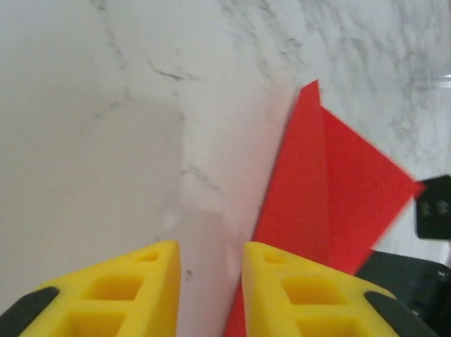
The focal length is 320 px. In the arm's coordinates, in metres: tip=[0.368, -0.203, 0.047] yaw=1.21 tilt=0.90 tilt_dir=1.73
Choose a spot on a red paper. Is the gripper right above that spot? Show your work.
Red paper: at (335, 192)
Spot straight below the gripper: (140, 228)
Error right in the image ≈ 0.097 m
Error up in the image ≈ 0.004 m
Image right, in the arm's axes = (cos(yaw), sin(yaw)) = (cos(1.21), sin(1.21)) = (0.353, 0.936)
Image up, in the arm's axes = (-sin(yaw), cos(yaw)) = (-0.936, 0.353)
Move = error right × image right + error up × image up = 0.097 × (0.353, 0.936) + 0.004 × (-0.936, 0.353) = (0.030, 0.092) m
Target = tip + move = (0.368, -0.203) + (0.030, 0.092) = (0.398, -0.111) m
Length of the move = √(0.030² + 0.092²) = 0.097 m
Lined up (within 0.02 m)? 0.097 ≥ 0.02, so no
